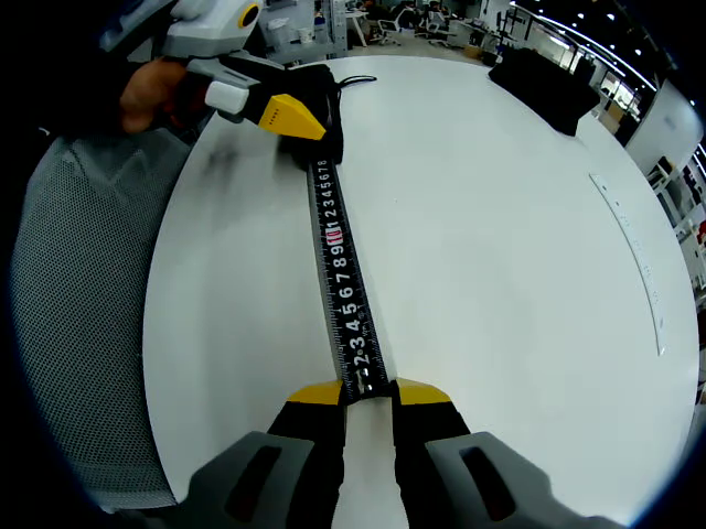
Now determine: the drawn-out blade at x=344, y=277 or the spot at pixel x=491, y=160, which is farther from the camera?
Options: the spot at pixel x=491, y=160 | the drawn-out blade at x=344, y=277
the spot at pixel x=491, y=160

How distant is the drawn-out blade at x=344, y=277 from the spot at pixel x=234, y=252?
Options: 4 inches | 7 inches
4 inches

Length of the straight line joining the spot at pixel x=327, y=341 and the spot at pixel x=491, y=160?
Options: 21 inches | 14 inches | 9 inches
9 inches

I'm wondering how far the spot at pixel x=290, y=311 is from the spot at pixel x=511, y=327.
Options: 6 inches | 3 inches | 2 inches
6 inches

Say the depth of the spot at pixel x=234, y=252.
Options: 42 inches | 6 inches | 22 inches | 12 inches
6 inches

